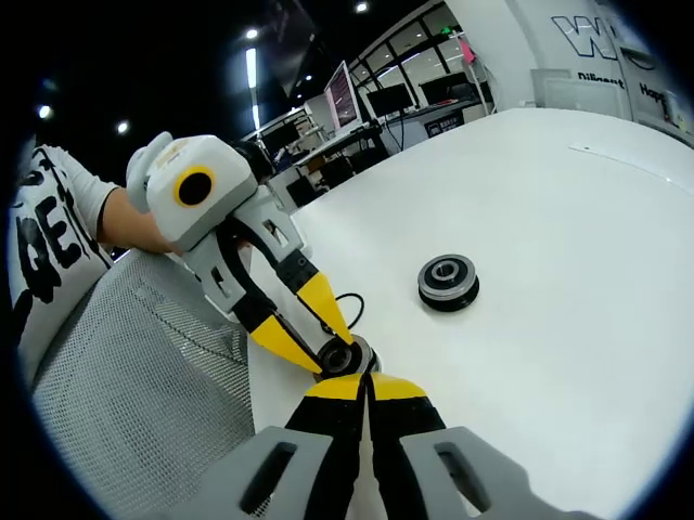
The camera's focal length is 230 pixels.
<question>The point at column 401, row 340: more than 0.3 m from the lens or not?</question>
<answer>no</answer>
